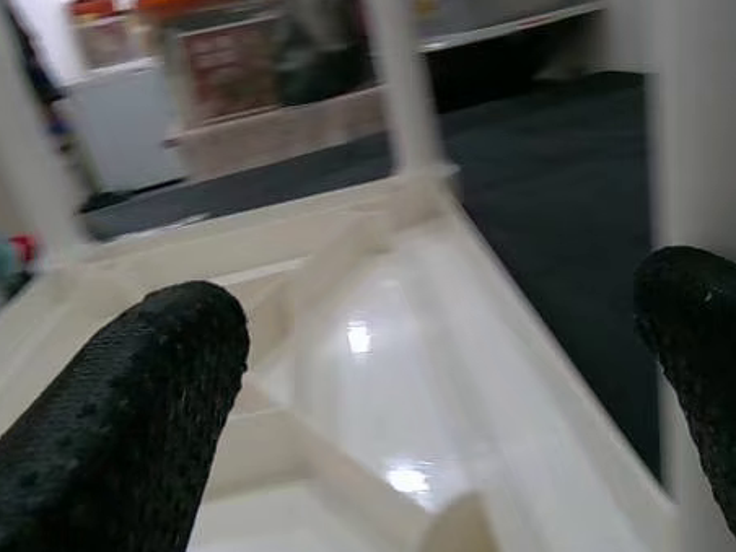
**depth from camera for the point at (x=116, y=520)**
65mm

**What distance separates the point at (x=114, y=443) from the camera?**
65mm

**Distance of the point at (x=484, y=129) from the lens?**
834mm

**what is distance of the point at (x=173, y=360) to the camera**
78mm

**Next, the distance between the point at (x=484, y=129) and the point at (x=189, y=422).**
798mm

**In this picture, how far from the camera is the point at (x=189, y=422)?**
82mm

